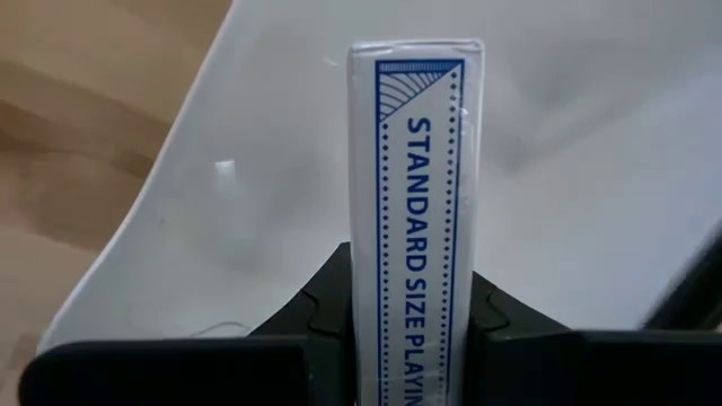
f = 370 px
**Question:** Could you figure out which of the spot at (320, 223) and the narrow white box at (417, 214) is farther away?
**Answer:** spot at (320, 223)

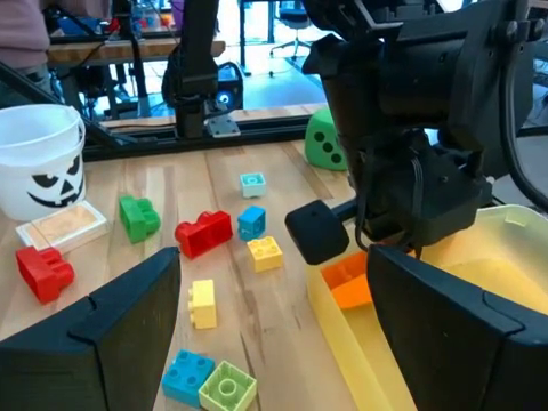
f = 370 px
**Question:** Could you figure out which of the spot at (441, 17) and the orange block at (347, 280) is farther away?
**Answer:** orange block at (347, 280)

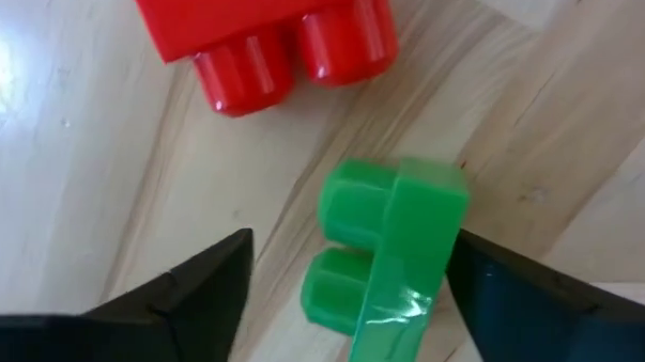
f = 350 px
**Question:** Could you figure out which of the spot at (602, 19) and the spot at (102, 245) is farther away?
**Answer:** spot at (102, 245)

